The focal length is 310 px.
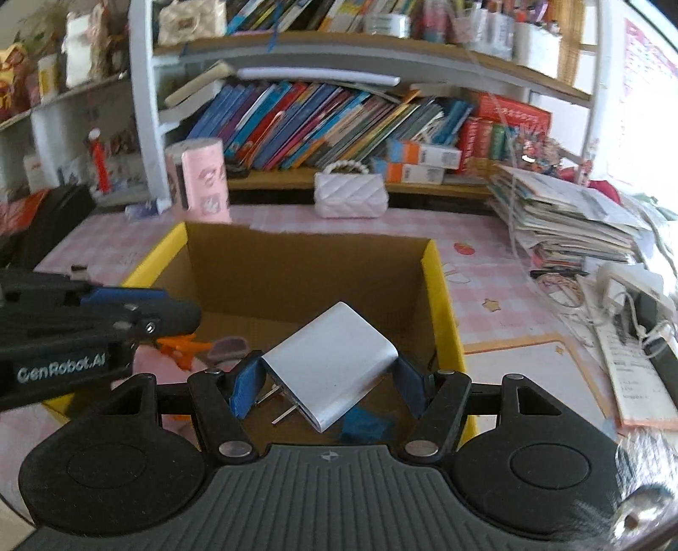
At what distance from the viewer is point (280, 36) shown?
16.50 inches

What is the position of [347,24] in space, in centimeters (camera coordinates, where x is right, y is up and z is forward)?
(3.9, 48.3, 45.1)

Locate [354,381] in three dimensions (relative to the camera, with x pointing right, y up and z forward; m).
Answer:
(0.010, -0.037, 0.114)

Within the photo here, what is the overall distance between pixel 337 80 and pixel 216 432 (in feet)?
2.041

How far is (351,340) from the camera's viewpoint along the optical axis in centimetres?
12.4

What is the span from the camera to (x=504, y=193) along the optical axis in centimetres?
49.4

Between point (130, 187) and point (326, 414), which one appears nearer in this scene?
point (326, 414)

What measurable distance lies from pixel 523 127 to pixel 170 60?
0.787 meters

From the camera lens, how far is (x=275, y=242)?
279 mm

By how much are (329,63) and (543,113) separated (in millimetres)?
518

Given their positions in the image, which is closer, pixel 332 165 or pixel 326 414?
pixel 326 414

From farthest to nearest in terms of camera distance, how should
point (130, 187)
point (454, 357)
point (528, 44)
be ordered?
point (130, 187), point (528, 44), point (454, 357)

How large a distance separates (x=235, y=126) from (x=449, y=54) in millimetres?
441

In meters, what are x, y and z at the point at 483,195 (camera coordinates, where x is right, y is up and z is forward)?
(0.333, 0.182, 0.597)

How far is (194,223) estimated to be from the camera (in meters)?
0.279

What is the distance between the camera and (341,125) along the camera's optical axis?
1.904ft

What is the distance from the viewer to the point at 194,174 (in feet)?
1.171

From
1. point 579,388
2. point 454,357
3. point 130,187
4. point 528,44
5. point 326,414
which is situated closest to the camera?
point 326,414

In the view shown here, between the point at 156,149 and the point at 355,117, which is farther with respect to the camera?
the point at 355,117

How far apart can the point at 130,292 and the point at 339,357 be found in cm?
13.3

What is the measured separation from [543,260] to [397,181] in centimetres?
31.6

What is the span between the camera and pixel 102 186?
0.535 metres

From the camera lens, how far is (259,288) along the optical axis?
1.036ft
